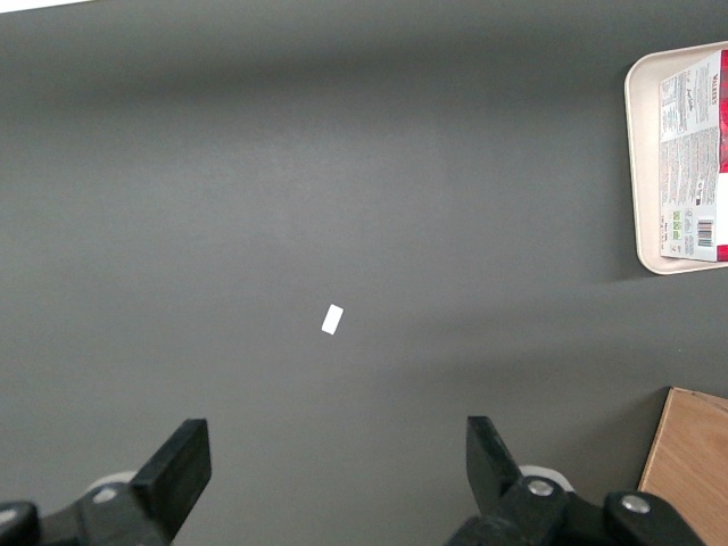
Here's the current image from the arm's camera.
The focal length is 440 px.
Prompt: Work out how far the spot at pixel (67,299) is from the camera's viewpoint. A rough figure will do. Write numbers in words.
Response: fifty-nine centimetres

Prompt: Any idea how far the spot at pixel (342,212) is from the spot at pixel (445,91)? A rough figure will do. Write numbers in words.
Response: nineteen centimetres

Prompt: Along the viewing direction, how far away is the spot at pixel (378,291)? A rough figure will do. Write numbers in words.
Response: fifty-seven centimetres

